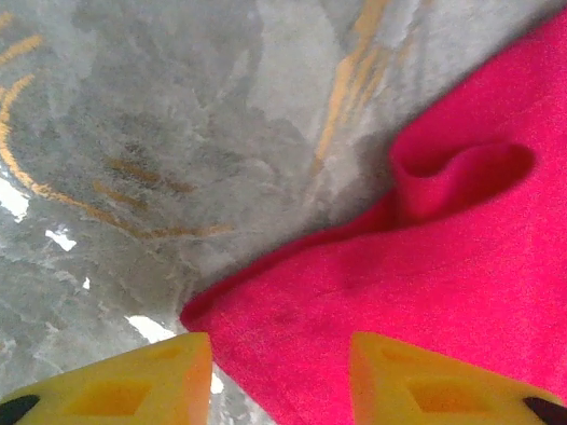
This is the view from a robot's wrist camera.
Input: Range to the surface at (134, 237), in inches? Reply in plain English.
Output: The estimated depth of the surface at (134, 237) from the camera is 3.5 inches.
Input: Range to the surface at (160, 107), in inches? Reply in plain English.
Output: The estimated depth of the surface at (160, 107) from the camera is 3.1 inches.
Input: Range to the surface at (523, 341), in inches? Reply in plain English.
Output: The estimated depth of the surface at (523, 341) from the camera is 5.0 inches.
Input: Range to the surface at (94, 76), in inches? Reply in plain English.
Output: The estimated depth of the surface at (94, 76) from the camera is 2.9 inches.
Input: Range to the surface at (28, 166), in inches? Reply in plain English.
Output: The estimated depth of the surface at (28, 166) from the camera is 3.1 inches.
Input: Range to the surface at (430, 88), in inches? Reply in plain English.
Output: The estimated depth of the surface at (430, 88) from the camera is 3.6 inches.
